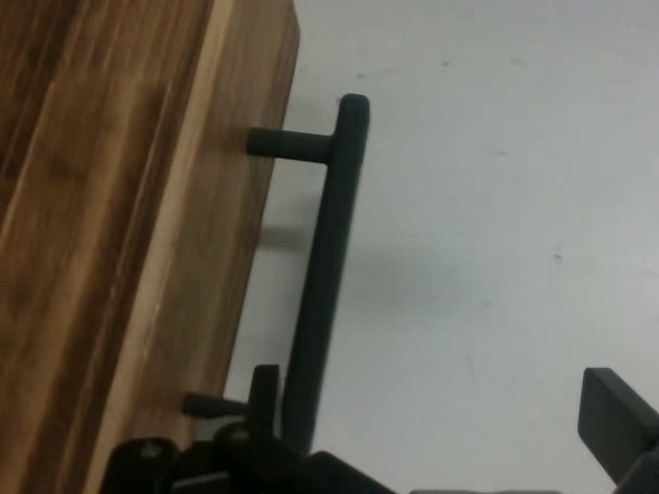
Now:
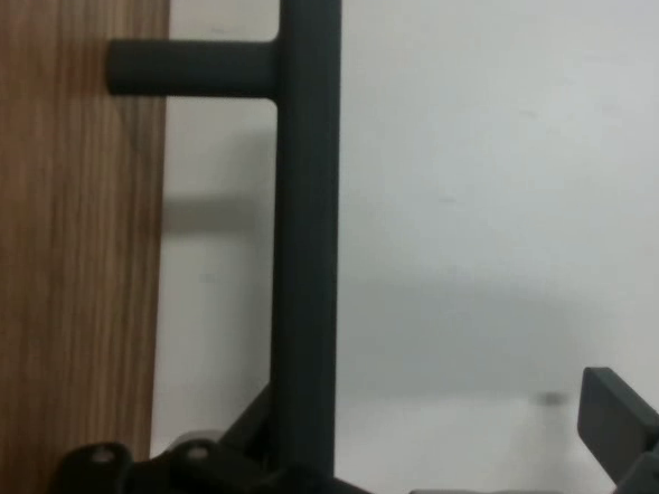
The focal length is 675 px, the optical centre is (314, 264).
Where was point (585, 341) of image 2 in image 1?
out of view
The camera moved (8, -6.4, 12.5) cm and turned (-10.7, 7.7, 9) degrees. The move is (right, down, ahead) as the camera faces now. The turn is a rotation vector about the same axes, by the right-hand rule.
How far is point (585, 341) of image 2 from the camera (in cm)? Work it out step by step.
Match in image 1: out of view, so can't triangulate
Estimated depth ≈ 22.1 cm
